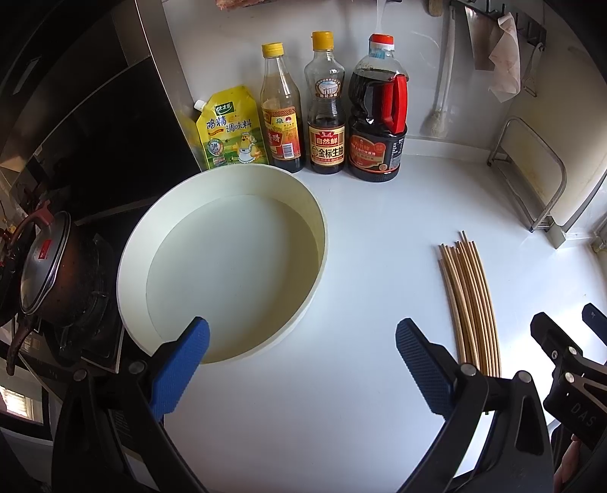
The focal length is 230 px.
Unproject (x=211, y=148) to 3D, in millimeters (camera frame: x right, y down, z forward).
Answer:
(-181, -209, 400)

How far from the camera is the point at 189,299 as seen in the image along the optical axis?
0.276 meters

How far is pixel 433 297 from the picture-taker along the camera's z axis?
272mm

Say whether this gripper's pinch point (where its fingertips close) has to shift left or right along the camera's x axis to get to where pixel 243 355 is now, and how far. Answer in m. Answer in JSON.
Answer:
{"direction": "left", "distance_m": 0.051}

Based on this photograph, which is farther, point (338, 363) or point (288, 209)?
point (288, 209)

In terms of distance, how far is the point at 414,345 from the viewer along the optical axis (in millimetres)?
88

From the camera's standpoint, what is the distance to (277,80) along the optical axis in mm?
277

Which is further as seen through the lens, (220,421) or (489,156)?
(489,156)

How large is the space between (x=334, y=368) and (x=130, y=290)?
28.5cm

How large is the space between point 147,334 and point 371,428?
28.5 cm

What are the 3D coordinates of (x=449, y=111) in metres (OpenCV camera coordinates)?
(0.301, -0.293, 0.339)

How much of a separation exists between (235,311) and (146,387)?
0.687 ft

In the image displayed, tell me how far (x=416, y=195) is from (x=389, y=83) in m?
0.201

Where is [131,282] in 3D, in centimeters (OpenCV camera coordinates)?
(-24.3, 4.0, 26.3)

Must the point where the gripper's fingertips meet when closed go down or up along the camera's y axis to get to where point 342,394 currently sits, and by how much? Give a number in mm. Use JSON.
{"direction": "down", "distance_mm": 123}

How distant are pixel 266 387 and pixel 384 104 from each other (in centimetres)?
41.4

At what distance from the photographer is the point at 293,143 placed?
1.196ft

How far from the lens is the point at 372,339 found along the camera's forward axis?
0.836ft

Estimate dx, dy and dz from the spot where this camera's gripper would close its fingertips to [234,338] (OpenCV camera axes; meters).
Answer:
(-0.078, 0.061, 0.115)

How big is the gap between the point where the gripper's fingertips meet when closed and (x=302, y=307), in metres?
0.072

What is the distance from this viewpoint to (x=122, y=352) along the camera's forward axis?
26.1cm

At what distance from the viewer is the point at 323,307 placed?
0.283 m

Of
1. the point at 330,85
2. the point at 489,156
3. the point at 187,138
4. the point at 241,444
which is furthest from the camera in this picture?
the point at 489,156

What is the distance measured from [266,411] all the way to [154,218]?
1.044ft

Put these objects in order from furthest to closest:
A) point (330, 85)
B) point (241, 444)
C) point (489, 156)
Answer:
point (489, 156) → point (330, 85) → point (241, 444)

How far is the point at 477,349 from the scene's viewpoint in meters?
0.219
